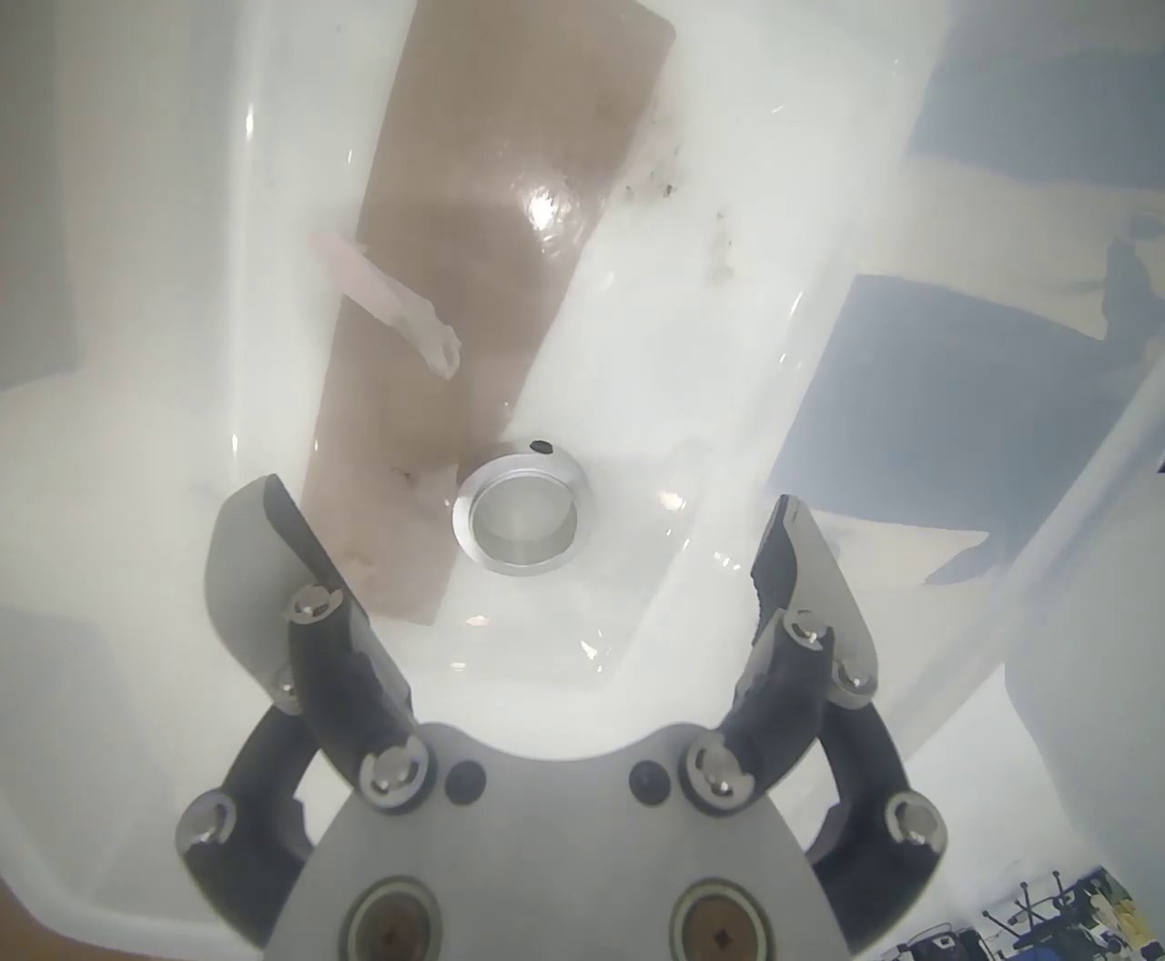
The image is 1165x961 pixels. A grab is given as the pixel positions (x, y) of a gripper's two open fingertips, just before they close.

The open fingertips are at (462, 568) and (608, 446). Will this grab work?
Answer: Yes

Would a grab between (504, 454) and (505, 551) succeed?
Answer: No

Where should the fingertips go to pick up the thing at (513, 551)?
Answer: [[427, 509], [621, 504]]

